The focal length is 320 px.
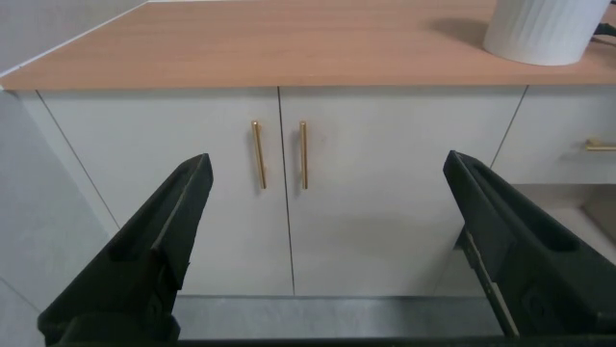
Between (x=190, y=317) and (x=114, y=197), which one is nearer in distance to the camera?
(x=114, y=197)

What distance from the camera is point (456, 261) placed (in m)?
0.800

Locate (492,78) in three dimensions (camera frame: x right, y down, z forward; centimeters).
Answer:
(29.0, -15.2, 48.0)

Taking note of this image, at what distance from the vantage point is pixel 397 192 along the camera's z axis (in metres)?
0.642

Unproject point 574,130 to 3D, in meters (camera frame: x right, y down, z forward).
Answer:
(0.487, -0.083, 0.558)

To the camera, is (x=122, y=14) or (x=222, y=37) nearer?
(x=222, y=37)

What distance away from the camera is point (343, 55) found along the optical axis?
54.0cm

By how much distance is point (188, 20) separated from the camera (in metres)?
0.731

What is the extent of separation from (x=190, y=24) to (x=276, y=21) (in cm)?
19.5

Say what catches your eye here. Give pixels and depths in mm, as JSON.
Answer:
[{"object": "gold bar handles", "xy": [257, 153], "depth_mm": 537}, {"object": "white ribbed holder", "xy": [544, 28], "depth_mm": 467}, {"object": "cupboard doors", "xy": [404, 193], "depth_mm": 644}]

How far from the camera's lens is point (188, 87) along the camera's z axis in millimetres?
481

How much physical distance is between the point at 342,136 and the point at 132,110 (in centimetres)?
35.3

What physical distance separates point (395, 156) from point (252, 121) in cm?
26.8

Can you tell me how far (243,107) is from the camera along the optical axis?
0.513m

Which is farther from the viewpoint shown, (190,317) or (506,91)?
(190,317)

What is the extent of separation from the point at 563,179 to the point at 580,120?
144 mm

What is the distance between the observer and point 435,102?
0.511 m

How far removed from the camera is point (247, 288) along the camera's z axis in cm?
87.4
